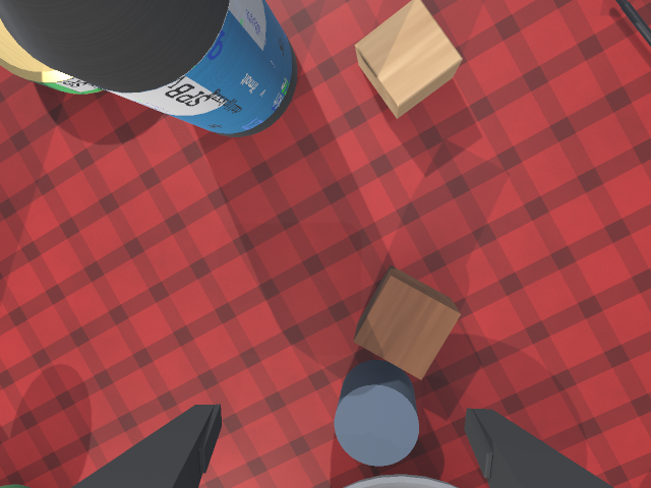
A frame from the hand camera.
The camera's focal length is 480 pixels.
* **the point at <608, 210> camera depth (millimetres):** 241
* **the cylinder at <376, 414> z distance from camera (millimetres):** 228
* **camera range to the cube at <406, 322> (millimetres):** 222
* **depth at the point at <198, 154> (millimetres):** 265
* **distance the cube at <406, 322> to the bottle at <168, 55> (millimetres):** 150
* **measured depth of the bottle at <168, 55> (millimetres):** 135
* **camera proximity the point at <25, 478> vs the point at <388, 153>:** point at <388, 153>
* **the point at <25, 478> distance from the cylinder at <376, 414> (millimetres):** 231
